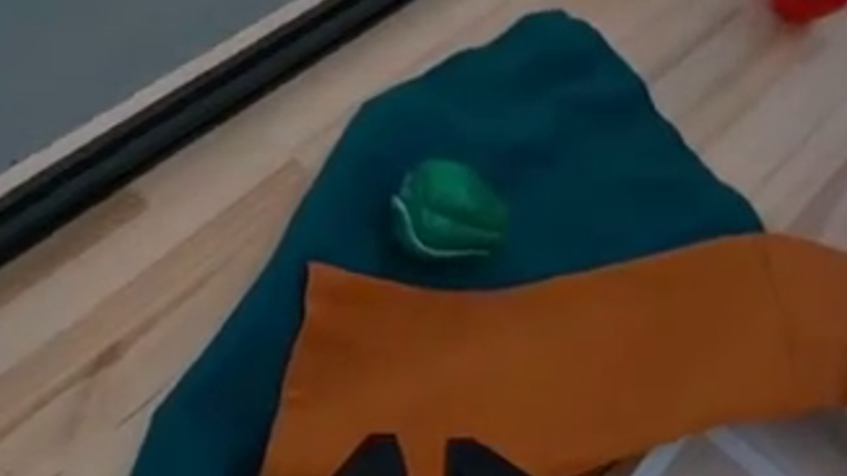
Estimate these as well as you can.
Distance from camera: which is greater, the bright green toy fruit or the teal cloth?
the teal cloth
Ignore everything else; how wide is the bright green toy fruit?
around 54 mm
